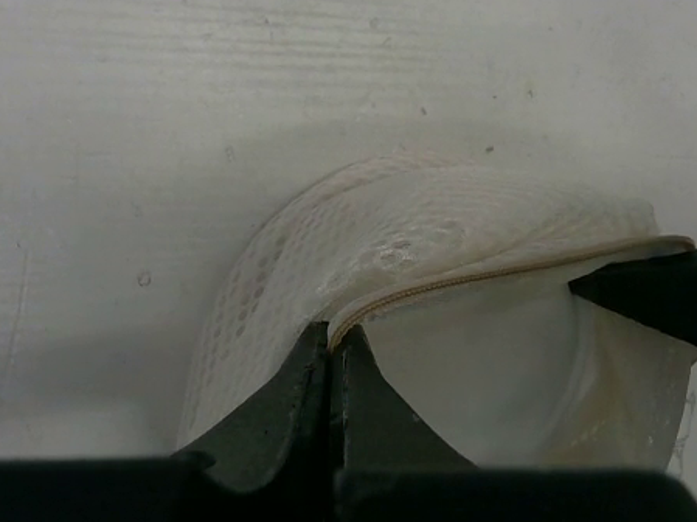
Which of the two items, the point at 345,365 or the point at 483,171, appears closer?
the point at 345,365

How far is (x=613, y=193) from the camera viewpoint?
261 millimetres

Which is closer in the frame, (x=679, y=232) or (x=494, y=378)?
(x=494, y=378)

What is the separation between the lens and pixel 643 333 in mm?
217

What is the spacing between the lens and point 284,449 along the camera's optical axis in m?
0.076

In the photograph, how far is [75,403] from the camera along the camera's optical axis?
189 millimetres

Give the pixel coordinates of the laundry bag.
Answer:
(399,226)

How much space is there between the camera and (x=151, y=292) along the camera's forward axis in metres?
0.191

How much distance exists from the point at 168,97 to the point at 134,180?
2.7 cm

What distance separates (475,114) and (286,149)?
0.076 metres

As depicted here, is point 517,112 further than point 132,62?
Yes

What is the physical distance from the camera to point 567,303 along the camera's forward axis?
21.7 cm

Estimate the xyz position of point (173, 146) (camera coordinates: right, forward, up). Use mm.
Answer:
(-53, 186, 35)

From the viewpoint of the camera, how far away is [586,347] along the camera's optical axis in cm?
21.8

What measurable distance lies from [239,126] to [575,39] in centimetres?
14.4

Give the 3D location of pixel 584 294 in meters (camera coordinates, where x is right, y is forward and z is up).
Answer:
(0.084, 0.212, -0.012)

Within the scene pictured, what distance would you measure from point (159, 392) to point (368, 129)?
111mm

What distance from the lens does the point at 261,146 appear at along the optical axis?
19.6 cm
